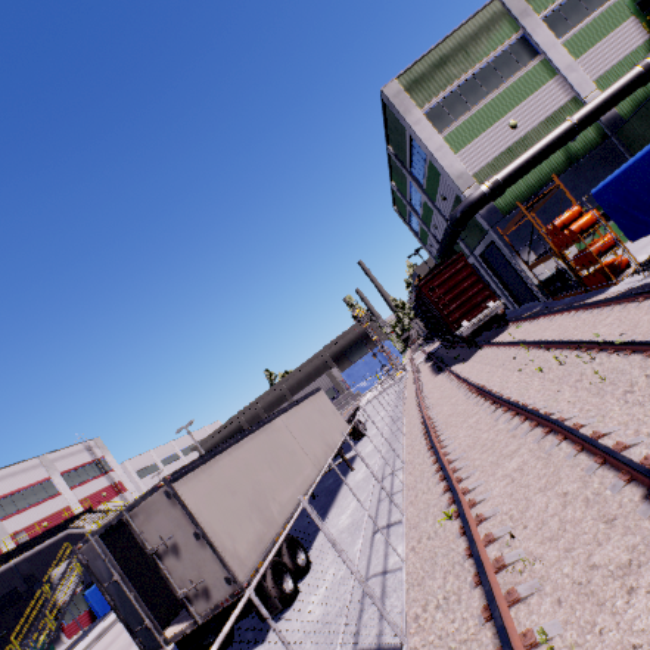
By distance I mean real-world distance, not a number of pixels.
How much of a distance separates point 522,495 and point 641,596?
2.95m

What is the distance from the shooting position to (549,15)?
25662 mm

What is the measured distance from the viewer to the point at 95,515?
47662 millimetres

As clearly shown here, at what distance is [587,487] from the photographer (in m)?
5.59

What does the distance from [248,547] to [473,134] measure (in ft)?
79.2

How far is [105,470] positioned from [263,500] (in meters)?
47.7

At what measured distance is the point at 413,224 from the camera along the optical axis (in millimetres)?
48741

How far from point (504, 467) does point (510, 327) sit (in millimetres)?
17829

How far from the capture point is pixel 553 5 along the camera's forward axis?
83.7ft

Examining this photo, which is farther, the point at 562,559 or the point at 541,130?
the point at 541,130

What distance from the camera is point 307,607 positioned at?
9.89 meters

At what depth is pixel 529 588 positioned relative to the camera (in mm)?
4642

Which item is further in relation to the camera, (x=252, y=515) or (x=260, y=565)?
(x=252, y=515)

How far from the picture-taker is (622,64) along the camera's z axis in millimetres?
24781

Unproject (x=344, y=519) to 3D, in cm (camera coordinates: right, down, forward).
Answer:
(64, 603, 1438)

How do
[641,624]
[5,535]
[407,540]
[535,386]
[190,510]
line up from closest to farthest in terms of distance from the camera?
[641,624] < [407,540] < [190,510] < [535,386] < [5,535]

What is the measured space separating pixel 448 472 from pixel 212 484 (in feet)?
18.0

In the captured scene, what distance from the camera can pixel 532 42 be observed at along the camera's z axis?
25.6 meters

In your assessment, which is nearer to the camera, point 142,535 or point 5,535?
point 142,535

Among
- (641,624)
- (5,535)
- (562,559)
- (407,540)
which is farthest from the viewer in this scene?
(5,535)

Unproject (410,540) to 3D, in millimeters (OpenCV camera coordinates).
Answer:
(1546, 3844, 8204)

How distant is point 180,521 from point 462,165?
23143 mm

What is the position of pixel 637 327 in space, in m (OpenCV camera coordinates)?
(6.82, 0.08, 9.80)
